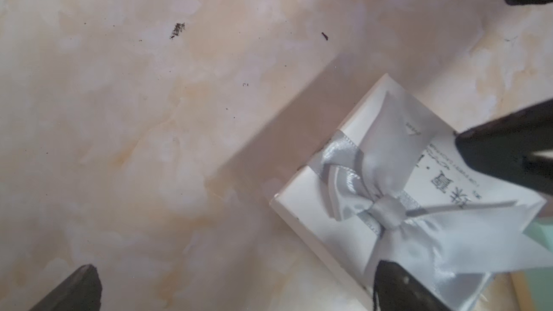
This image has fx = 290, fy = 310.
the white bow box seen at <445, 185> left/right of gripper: Right.
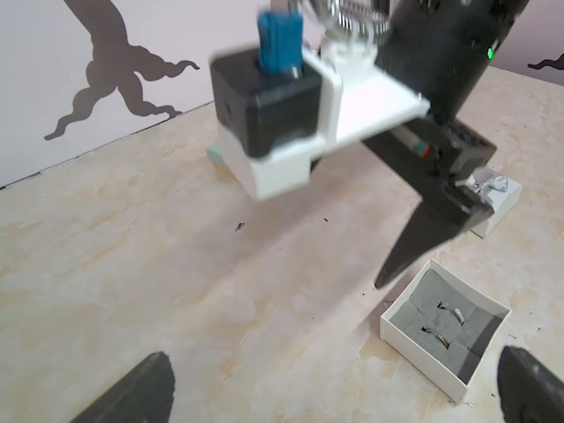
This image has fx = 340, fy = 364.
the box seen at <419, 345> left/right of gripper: Right.
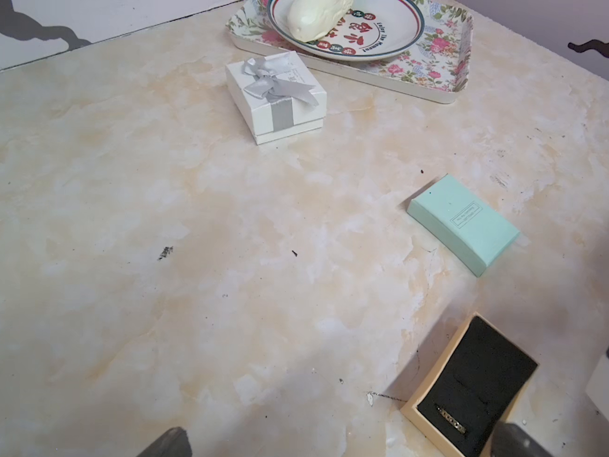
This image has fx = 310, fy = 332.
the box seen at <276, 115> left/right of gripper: Left.
